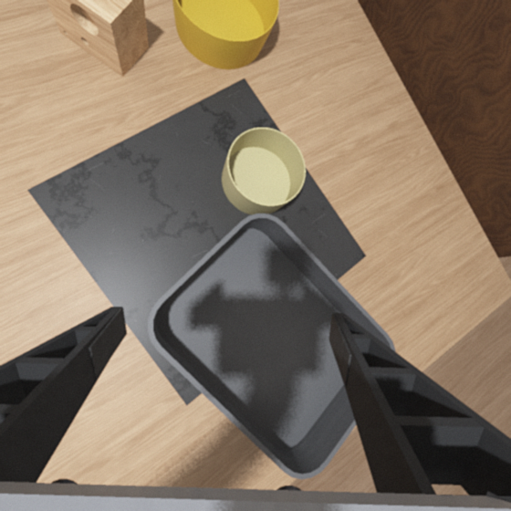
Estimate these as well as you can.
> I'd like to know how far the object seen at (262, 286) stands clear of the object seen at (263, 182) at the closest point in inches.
0.5
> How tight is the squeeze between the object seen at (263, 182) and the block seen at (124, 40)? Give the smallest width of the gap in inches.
6.8
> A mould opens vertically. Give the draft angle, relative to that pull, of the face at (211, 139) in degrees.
90
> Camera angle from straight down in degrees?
16
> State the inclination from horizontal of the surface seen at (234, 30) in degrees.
0
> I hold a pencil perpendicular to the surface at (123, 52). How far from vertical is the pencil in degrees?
90
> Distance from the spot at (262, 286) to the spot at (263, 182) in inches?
5.8
